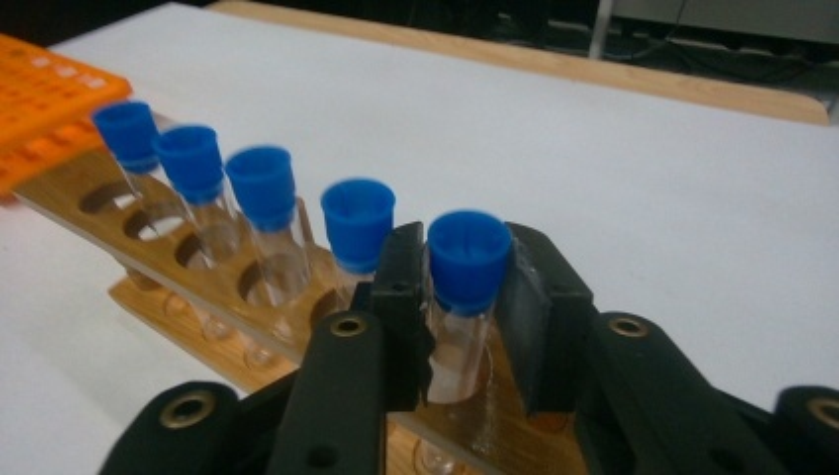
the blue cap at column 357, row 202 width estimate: 0.013 m
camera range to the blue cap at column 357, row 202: 0.086 m
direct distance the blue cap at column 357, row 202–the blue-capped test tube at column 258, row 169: 0.041 m
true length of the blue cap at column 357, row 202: 0.019 m
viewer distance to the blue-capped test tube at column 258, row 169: 0.112 m
